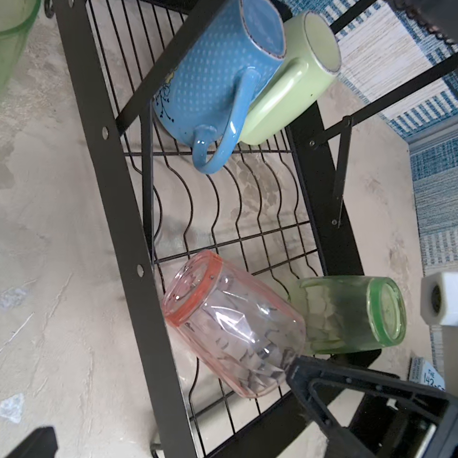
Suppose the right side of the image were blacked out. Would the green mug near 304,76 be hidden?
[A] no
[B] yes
B
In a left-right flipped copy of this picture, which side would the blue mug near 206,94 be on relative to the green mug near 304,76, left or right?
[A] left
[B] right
B
